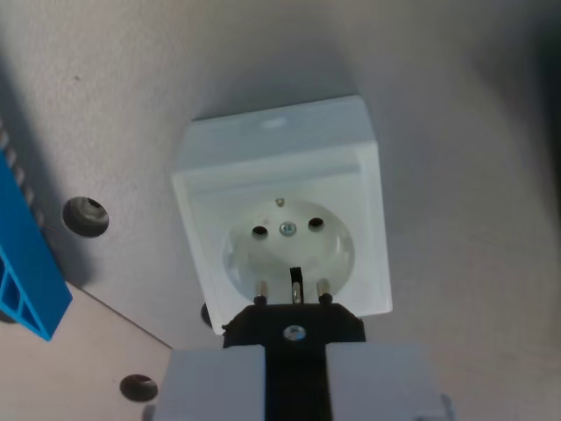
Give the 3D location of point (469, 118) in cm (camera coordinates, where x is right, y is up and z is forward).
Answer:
(6.7, 3.7, 19.1)

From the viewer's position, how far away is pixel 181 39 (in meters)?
0.179

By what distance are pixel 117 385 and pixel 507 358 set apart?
0.179m

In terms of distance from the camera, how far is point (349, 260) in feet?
0.528

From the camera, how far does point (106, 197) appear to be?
0.675 ft

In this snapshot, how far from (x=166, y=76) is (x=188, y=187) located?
0.181ft

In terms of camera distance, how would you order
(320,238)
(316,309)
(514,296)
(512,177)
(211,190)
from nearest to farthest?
(316,309), (211,190), (320,238), (512,177), (514,296)

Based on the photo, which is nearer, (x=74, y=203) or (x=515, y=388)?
(x=74, y=203)

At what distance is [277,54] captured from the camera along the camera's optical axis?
18.1 centimetres

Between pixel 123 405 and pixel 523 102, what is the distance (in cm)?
21.7

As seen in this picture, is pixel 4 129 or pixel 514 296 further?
pixel 514 296

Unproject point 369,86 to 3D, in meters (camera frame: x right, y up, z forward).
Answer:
(0.030, 0.047, 0.186)

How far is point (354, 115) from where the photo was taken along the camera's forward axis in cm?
16.7

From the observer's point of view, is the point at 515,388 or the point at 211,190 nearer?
the point at 211,190

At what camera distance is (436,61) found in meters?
0.182

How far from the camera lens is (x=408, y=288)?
0.225m

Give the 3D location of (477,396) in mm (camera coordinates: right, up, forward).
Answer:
(92, -83, 253)

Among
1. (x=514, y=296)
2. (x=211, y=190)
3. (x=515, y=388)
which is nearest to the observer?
(x=211, y=190)

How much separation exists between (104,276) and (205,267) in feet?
0.263

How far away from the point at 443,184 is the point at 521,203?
3.2 centimetres

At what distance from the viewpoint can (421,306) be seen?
0.229 meters

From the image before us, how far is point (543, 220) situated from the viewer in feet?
0.688

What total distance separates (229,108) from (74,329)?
12.2cm
